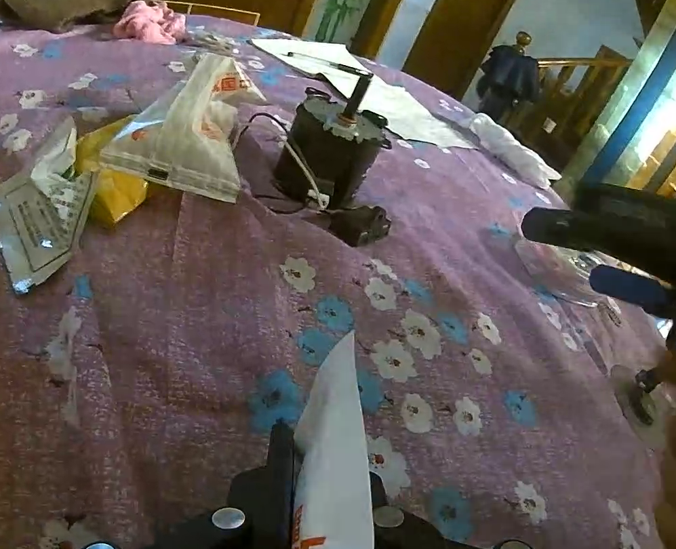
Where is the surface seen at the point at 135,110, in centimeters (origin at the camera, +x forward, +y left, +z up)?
(25.3, 13.7, 12.0)

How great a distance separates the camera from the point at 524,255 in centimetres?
32.7

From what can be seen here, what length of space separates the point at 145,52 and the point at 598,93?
3.790 m

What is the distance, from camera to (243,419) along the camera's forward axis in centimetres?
13.4

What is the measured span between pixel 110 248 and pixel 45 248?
0.102ft

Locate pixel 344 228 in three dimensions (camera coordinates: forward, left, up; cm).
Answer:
(24.0, -0.4, 2.6)

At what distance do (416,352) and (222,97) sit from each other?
0.596 ft

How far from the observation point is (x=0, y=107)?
21.6cm

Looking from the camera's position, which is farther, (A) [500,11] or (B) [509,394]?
(A) [500,11]

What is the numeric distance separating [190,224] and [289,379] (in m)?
0.096

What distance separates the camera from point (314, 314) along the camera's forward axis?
18.5 cm

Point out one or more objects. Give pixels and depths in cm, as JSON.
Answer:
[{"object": "purple flowered cloth", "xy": [186, 329], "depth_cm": 15.2}, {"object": "black motor", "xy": [328, 146], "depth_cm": 23.4}, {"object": "white soft packet", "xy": [335, 526], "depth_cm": 7.1}, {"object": "wooden door", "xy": [464, 11], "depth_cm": 384.4}, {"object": "silver sachet", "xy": [36, 221], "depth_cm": 15.3}]

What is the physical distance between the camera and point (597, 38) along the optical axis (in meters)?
3.529

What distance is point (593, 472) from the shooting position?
181 mm

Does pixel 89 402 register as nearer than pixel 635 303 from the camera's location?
Yes

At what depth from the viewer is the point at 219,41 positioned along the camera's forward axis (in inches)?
17.51

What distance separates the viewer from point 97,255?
16.2cm
